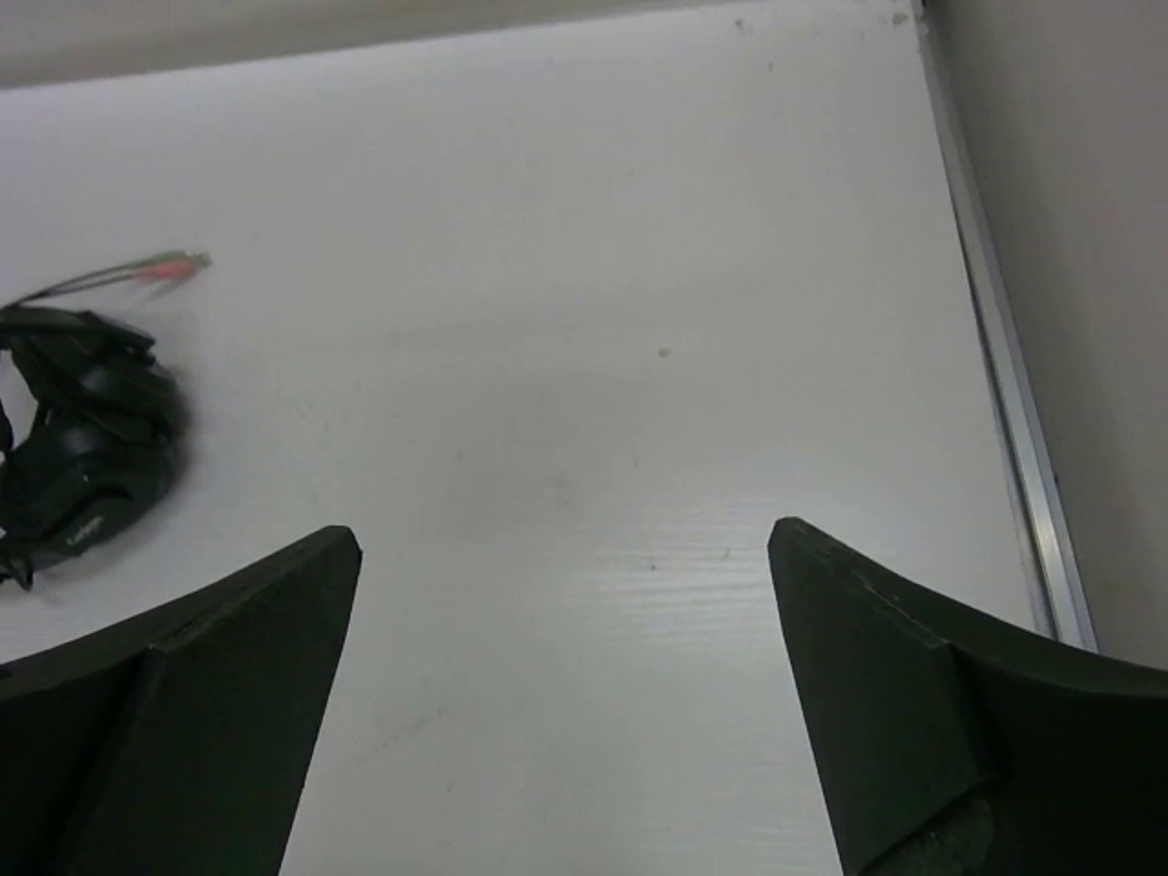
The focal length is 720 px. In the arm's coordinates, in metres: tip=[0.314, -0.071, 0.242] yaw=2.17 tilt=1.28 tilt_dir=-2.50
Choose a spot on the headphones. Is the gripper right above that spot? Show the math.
Headphones: pixel (95, 464)
Spot straight below the gripper: (645, 659)
Error right in the image ~ -0.275 m
Error up in the image ~ 0.094 m
Image right, in the arm's axes = (cos(yaw), sin(yaw)) = (cos(2.17), sin(2.17)) = (-0.564, 0.826)
Image up, in the arm's axes = (-sin(yaw), cos(yaw)) = (-0.826, -0.564)
Move = error right * image right + error up * image up = -0.275 * (-0.564, 0.826) + 0.094 * (-0.826, -0.564) = (0.077, -0.280) m
Target = tip + move = (0.314, -0.071) + (0.077, -0.280) = (0.391, -0.351) m
Length of the move = sqrt(0.077**2 + (-0.280)**2) = 0.290 m
Lined up (within 0.02 m)? 0.290 >= 0.02, so no
